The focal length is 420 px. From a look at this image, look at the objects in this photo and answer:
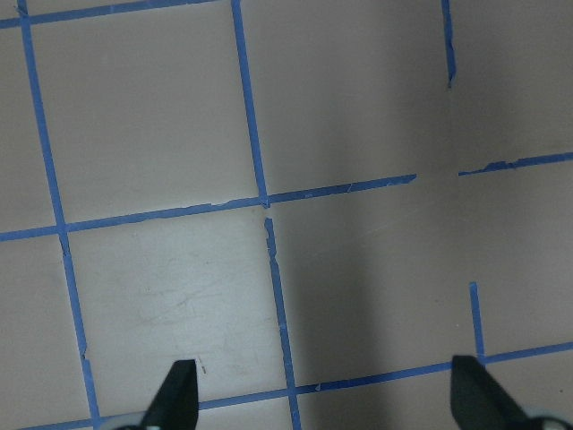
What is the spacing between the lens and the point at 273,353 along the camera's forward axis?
1.671 ft

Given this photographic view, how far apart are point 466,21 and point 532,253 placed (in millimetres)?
294

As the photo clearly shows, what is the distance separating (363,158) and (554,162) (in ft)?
0.782

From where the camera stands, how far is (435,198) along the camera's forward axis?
505mm

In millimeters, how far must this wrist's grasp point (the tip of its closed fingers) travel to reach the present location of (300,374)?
378

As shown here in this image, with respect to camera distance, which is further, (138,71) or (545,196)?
(545,196)

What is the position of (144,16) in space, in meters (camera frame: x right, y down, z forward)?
(-0.165, -0.229, 0.474)

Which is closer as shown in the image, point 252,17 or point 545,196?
point 252,17

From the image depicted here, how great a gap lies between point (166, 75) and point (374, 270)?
1.109 feet

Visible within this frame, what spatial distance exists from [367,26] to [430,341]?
389mm

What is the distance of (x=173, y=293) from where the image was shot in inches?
19.61

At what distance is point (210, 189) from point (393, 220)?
223mm

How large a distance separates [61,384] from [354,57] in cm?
52.4

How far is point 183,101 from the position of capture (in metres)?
0.483

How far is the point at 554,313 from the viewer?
0.524m

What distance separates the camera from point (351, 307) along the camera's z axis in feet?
1.673

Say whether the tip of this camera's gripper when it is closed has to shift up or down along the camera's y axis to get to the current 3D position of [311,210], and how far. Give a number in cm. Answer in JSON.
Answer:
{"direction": "up", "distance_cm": 6.5}

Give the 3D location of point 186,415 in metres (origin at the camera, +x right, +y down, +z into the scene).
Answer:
(-0.032, 0.062, 0.131)

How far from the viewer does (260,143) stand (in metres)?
0.491

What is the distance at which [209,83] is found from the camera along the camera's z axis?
48.3 centimetres

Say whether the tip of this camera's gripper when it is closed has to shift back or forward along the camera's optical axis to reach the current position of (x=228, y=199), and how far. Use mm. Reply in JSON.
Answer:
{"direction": "forward", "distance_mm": 333}

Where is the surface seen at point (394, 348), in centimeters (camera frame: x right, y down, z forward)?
(13.1, 16.3, 51.6)

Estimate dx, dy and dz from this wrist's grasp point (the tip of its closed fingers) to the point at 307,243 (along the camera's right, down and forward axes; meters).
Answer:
(0.010, -0.025, 0.341)

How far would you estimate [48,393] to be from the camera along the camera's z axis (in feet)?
1.637
